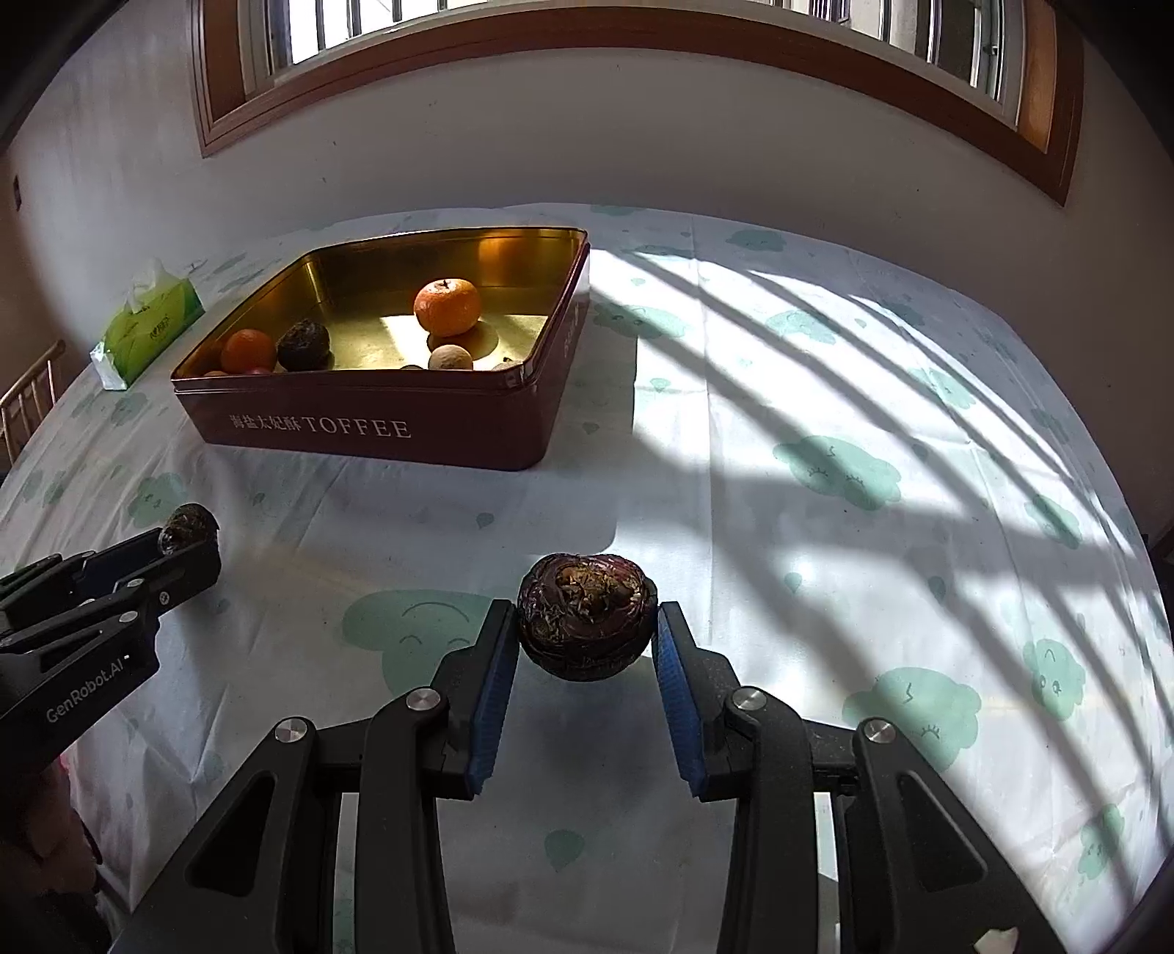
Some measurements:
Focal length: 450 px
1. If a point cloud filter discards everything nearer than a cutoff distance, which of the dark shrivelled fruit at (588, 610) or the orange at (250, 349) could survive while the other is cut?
the orange
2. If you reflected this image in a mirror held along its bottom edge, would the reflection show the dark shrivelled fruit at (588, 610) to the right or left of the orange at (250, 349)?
right
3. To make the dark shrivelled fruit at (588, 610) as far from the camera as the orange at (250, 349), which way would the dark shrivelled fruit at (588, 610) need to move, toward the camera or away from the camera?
away from the camera
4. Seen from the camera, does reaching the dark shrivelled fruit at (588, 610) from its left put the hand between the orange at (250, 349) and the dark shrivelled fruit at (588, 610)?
yes
